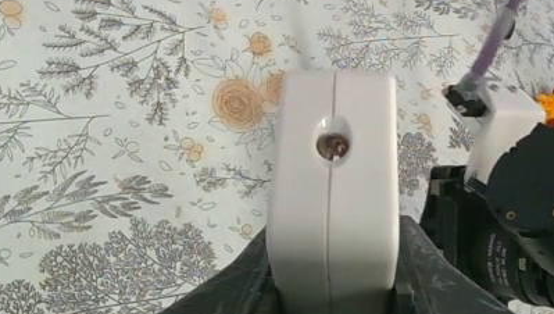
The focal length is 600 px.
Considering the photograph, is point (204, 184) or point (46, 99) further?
point (204, 184)

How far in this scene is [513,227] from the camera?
253mm

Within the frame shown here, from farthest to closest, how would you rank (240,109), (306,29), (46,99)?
1. (306,29)
2. (240,109)
3. (46,99)

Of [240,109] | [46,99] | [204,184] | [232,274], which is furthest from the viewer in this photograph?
[240,109]

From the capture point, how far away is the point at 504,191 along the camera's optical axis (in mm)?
266

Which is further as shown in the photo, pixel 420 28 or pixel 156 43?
pixel 420 28

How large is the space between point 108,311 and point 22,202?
0.266 ft

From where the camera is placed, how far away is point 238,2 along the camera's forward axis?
0.472 m

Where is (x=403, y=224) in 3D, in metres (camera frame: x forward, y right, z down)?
(0.137, 0.030, 0.016)

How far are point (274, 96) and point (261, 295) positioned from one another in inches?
14.69

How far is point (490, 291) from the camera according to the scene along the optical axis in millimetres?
347

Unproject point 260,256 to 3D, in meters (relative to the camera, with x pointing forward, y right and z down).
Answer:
(0.115, -0.003, 0.019)

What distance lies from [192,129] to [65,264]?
0.119m

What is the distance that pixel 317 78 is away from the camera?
101 mm

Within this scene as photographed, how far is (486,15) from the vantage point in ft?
1.991

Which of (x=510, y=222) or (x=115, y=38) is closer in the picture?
(x=510, y=222)

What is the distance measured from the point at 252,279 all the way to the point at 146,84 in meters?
0.336

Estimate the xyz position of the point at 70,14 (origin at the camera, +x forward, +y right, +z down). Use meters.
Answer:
(0.411, -0.134, -0.094)

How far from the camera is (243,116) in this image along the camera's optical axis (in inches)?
17.57

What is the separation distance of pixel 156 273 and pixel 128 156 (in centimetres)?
7.7

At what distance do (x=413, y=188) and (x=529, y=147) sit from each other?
0.758ft

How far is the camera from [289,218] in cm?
9.2

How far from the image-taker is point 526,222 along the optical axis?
248 millimetres
